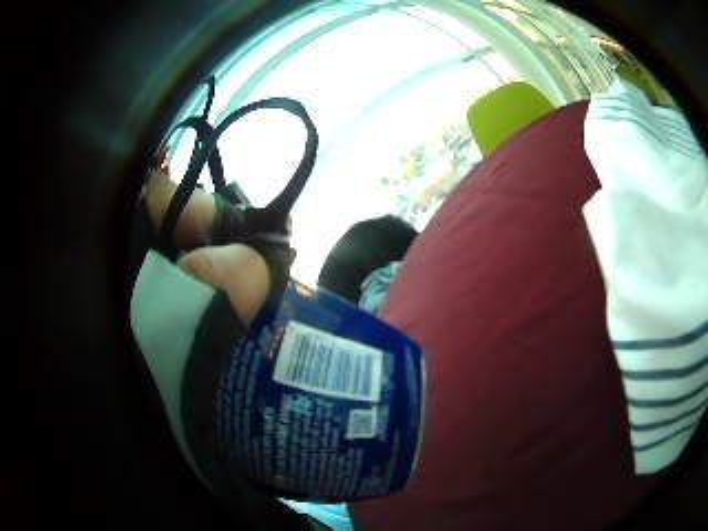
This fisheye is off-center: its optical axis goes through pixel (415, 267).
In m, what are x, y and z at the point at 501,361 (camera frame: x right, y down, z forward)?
(0.059, 0.064, 0.104)

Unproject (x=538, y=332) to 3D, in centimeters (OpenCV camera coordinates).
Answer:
(8.0, 4.2, 9.4)

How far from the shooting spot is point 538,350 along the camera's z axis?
0.088 meters

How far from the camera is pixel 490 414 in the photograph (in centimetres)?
8.6

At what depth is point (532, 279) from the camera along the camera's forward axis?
0.117 metres

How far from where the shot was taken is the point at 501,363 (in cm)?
10.3

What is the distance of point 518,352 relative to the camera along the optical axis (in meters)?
0.098

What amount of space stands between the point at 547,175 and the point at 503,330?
0.161 meters

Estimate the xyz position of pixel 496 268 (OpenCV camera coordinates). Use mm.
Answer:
(72, 1, 149)

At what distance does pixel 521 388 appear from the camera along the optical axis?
0.083 meters

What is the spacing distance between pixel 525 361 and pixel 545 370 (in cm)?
1.6

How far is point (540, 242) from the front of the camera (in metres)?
0.122

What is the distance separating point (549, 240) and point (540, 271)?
1.09 inches

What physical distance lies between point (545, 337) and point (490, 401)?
0.056 m

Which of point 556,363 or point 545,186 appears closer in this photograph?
point 556,363

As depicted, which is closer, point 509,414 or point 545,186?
point 509,414

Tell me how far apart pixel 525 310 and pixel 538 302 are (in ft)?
0.038

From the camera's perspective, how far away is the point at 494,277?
14.7 centimetres

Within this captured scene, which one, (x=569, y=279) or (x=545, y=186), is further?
(x=545, y=186)

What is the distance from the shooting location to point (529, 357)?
91 millimetres
